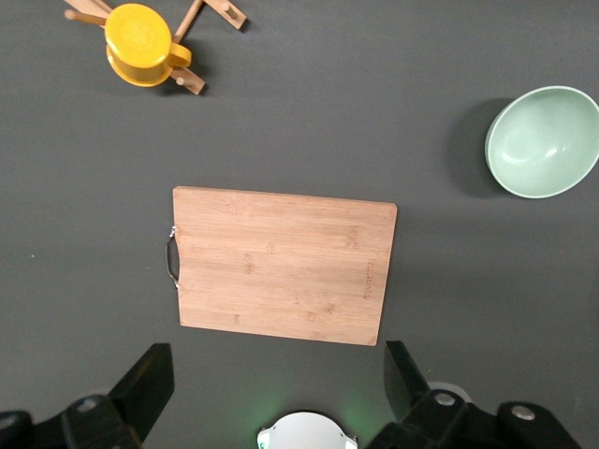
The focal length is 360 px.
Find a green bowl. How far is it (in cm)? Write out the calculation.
Location: (541, 149)
Opposite edges: (542, 88), (542, 197)
Size in pixels = 197 - 88 = 109 px
Actual size ~ 13.5 cm
Distance = focal length * actual size / size in pixels = 360 * 13.5 / 109 = 44.6 cm
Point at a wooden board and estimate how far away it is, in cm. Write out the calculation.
Location: (275, 264)
Opposite edges: (180, 257), (387, 275)
Size in pixels = sqrt((387 - 180)**2 + (275 - 257)**2) = 208 px
Actual size ~ 32.4 cm
Distance = focal length * actual size / size in pixels = 360 * 32.4 / 208 = 56.1 cm
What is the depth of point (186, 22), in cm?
47.0
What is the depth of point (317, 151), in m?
0.516
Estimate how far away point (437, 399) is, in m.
0.105
